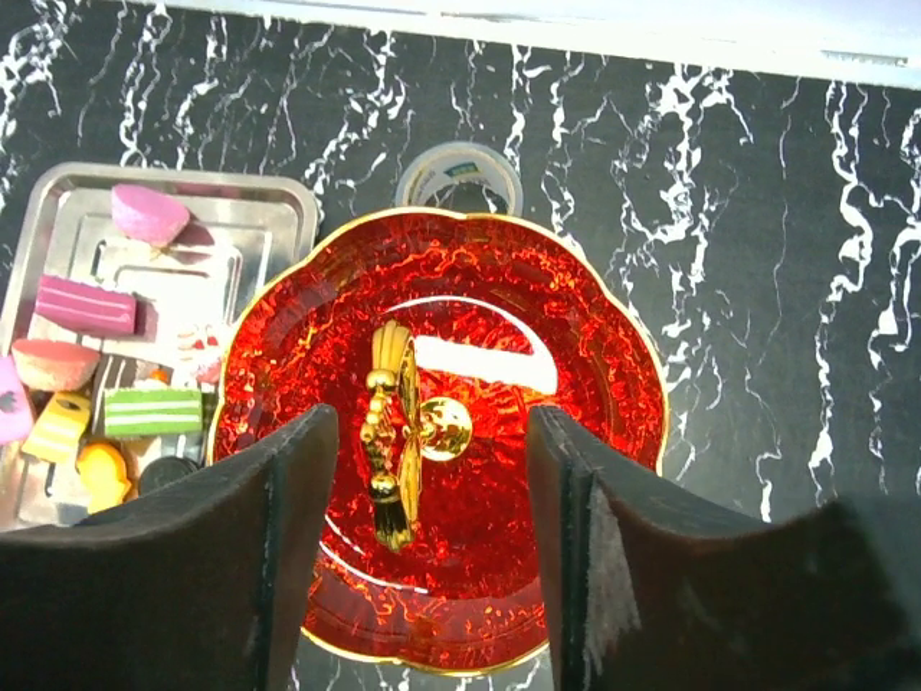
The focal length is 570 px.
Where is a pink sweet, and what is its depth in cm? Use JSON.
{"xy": [148, 216], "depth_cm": 43.4}
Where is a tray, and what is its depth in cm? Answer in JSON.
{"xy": [253, 226], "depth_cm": 47.6}
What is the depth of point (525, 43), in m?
0.483
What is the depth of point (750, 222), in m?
0.444
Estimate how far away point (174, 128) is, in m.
0.497
